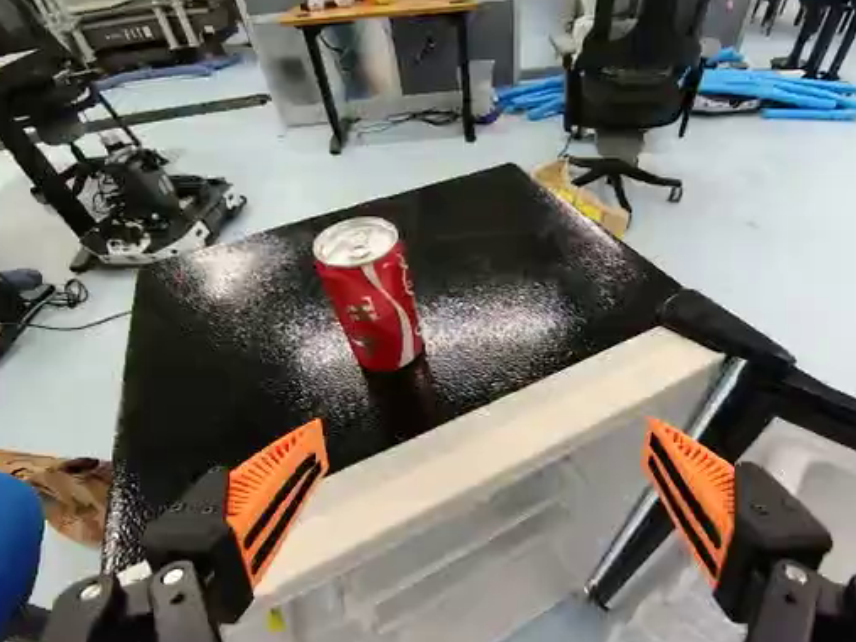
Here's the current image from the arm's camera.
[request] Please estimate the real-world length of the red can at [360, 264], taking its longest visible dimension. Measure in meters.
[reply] 0.110 meters
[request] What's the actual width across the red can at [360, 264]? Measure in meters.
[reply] 0.053 meters
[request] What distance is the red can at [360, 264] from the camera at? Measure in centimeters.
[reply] 24.2 centimeters
